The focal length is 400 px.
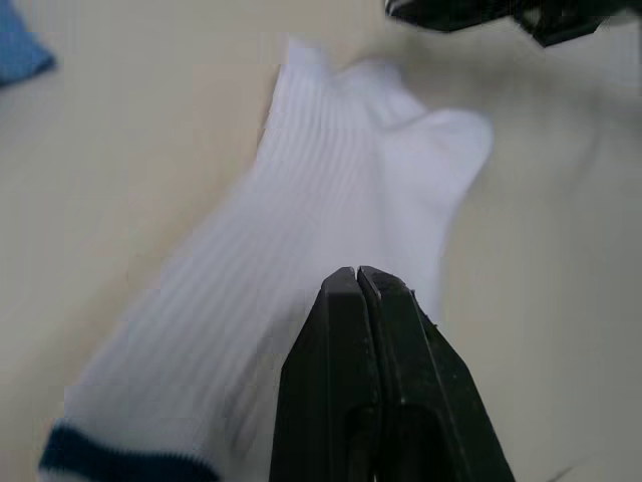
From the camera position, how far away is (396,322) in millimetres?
67

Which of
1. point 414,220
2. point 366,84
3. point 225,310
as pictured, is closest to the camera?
point 225,310

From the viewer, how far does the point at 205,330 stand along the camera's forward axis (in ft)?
0.290

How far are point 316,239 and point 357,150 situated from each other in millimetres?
51

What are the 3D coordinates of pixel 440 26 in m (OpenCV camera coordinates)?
(0.053, -0.095, 0.175)

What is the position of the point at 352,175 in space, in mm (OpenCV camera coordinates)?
(11, -24, 147)

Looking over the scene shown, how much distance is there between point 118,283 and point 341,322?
0.079m

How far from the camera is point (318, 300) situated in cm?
7.5

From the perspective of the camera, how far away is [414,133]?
17.3 cm

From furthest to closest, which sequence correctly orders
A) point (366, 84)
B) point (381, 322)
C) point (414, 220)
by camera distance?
point (366, 84), point (414, 220), point (381, 322)

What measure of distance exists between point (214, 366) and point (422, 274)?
0.078 metres

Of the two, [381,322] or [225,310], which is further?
[225,310]

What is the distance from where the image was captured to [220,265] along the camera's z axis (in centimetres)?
10.1

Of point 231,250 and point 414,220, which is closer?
point 231,250

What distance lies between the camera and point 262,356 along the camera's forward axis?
0.294ft

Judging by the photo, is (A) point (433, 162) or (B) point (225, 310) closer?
(B) point (225, 310)

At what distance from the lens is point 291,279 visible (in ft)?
0.347

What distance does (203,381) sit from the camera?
8.3 cm

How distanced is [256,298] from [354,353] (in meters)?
0.041

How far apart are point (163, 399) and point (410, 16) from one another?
173 mm

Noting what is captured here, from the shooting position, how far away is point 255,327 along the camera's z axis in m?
0.093

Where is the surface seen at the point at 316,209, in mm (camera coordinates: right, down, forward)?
(-2, -10, 130)

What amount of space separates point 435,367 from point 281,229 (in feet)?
0.219
